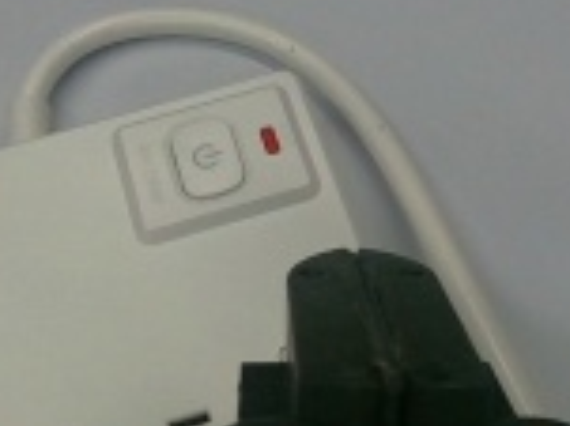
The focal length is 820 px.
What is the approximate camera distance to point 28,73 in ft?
0.669

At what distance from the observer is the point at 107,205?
0.170 m

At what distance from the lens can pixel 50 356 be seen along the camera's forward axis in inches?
6.13

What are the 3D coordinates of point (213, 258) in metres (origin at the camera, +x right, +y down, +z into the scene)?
(-0.014, 0.009, 0.163)

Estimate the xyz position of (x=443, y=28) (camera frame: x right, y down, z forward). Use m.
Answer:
(0.041, -0.048, 0.218)

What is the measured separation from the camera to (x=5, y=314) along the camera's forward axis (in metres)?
0.160

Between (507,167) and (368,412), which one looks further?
(507,167)

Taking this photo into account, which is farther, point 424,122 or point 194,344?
point 424,122

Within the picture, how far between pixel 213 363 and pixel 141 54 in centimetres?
9.7

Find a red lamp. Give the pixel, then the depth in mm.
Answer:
[273,145], 173 mm

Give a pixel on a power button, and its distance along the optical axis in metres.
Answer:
(205, 163), 0.170 metres

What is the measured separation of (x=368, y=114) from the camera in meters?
0.198

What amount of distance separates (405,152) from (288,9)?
0.057m

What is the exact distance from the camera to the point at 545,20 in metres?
0.218

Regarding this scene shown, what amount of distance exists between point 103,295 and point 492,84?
0.112m

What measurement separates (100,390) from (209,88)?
0.089 m

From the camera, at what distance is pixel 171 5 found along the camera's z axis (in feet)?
0.738

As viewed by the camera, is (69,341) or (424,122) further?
(424,122)

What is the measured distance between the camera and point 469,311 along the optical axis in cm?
16.7
